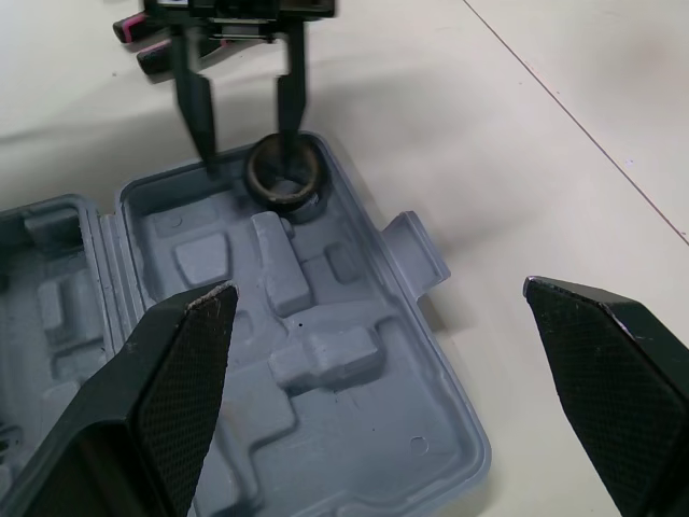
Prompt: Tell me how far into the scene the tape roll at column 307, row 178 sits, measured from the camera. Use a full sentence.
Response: The camera depth at the tape roll at column 307, row 178 is 236 millimetres.

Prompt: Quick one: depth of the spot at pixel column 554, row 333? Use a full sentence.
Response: The spot at pixel column 554, row 333 sits 89 millimetres from the camera.

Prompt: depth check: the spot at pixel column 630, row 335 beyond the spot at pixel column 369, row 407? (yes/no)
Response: No.

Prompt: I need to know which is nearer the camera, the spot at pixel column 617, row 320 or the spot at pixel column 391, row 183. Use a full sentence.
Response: The spot at pixel column 617, row 320 and the spot at pixel column 391, row 183 differ in depth, and the closer of them is the spot at pixel column 617, row 320.

